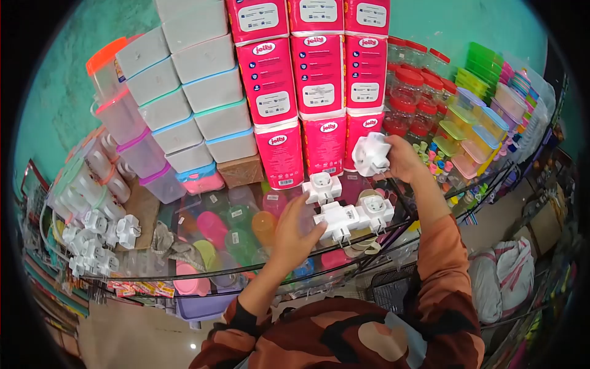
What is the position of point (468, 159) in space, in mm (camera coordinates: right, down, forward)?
(565, -105, 447)

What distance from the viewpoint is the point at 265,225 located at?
474mm

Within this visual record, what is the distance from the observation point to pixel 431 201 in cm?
28.8

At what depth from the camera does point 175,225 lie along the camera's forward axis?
408 mm

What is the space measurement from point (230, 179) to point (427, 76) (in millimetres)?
668

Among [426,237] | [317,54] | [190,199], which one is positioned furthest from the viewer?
[190,199]

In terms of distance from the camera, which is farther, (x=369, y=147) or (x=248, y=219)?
(x=248, y=219)

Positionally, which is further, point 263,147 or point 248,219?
point 248,219

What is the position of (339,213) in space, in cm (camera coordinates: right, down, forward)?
(7.3, 4.7, 36.8)

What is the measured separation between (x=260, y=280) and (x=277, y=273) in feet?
0.115

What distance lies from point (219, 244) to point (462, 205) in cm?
111.0

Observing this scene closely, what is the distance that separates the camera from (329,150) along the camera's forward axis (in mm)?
426

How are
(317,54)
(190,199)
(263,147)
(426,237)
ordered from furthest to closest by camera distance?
(190,199) → (263,147) → (426,237) → (317,54)

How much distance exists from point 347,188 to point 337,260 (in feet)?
0.992

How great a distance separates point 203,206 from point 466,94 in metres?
0.856

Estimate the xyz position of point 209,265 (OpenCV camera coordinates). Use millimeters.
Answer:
(-266, 213, 458)

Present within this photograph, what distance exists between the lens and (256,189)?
56.7 cm

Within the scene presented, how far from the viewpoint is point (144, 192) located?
45.8 centimetres

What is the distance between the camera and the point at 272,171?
434mm

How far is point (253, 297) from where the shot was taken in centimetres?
27.3

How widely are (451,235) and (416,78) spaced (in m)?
0.418

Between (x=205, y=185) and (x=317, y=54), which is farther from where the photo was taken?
(x=205, y=185)

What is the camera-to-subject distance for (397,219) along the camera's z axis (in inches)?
16.46
